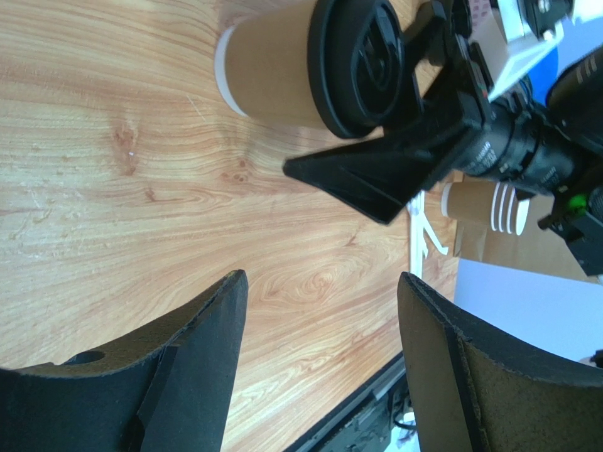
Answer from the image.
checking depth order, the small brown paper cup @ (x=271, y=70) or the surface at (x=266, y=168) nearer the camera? The small brown paper cup @ (x=271, y=70)
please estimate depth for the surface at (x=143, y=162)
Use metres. 0.24 metres
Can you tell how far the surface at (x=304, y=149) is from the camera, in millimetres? 364 millimetres
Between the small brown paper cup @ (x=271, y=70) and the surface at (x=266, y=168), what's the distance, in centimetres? 10 centimetres
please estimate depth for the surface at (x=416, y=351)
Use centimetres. 11 centimetres
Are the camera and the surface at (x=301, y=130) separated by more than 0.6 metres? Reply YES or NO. NO
